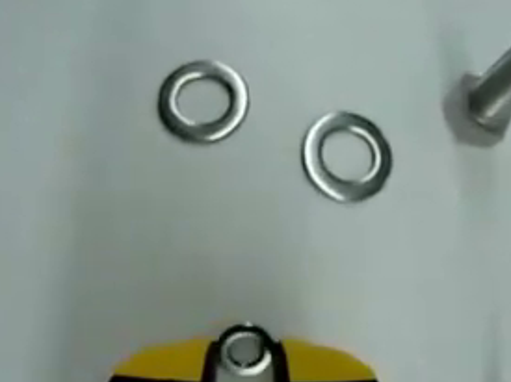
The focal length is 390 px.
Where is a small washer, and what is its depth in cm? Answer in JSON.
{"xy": [196, 132], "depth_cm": 14.7}
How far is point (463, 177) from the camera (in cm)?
14.4
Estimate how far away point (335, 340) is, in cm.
12.4
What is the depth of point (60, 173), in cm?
14.3
